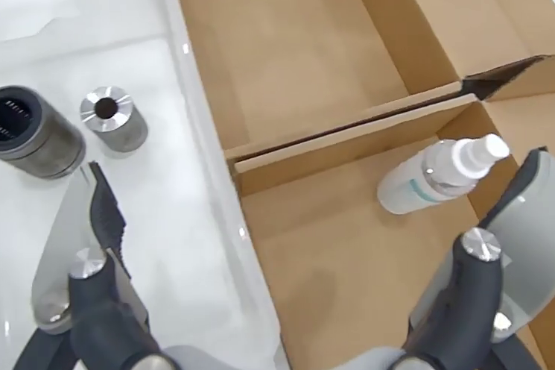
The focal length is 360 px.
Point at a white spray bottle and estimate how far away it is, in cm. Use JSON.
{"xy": [432, 181], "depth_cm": 23.8}
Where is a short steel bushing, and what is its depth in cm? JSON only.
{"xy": [109, 118], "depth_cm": 26.7}
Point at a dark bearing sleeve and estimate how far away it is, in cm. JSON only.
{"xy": [27, 133], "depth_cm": 23.6}
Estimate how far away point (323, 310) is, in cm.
28.5
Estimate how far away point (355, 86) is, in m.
0.360
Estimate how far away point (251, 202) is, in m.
0.308
